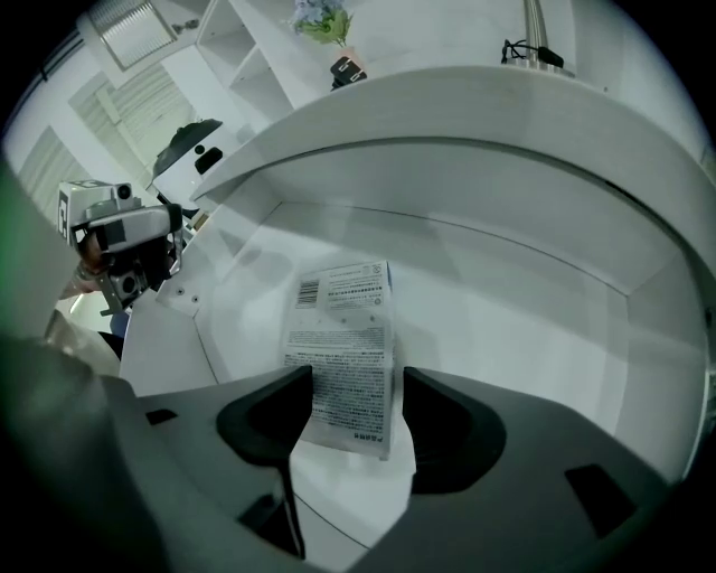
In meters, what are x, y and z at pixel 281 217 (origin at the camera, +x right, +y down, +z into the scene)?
(-0.129, -0.119, 0.265)

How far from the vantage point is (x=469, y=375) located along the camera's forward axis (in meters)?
0.091

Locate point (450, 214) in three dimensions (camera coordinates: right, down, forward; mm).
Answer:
(86, -67, 137)

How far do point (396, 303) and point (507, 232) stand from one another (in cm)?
11.6

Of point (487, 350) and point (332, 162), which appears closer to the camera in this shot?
point (487, 350)

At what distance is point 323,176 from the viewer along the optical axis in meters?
0.180

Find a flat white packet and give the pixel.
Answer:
(347, 347)

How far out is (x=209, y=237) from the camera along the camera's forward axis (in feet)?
0.737

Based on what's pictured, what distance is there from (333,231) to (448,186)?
0.131m

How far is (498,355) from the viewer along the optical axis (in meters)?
0.089

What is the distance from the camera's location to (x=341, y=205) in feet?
0.707

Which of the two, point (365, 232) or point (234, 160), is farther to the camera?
point (365, 232)

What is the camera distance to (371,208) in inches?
7.54

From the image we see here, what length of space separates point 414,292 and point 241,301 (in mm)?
215

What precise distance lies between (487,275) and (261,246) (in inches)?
11.46

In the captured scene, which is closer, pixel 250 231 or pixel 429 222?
pixel 429 222

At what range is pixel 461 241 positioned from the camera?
5.30 inches

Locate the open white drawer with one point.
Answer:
[526,301]

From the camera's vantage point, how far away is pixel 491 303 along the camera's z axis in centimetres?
10.5
